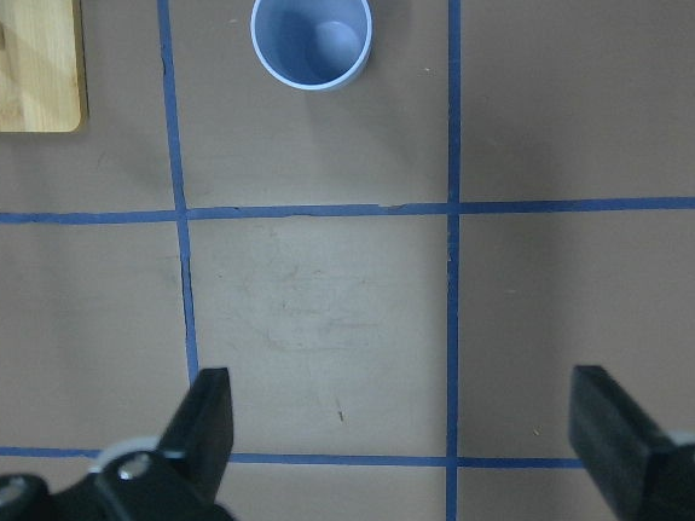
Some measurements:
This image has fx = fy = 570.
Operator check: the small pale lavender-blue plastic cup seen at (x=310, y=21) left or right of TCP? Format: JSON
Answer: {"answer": "left"}
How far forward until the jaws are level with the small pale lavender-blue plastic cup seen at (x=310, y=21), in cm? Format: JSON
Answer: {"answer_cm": 33.5}
